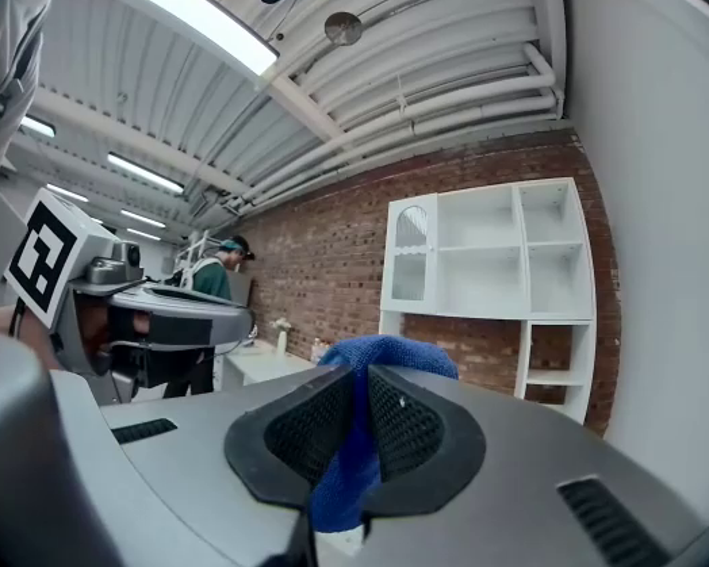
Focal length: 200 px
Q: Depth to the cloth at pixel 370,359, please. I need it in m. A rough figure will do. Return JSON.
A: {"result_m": 0.11}
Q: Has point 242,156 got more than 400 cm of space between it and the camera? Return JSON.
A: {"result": false}
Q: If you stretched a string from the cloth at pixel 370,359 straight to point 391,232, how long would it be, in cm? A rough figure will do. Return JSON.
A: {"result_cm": 108}
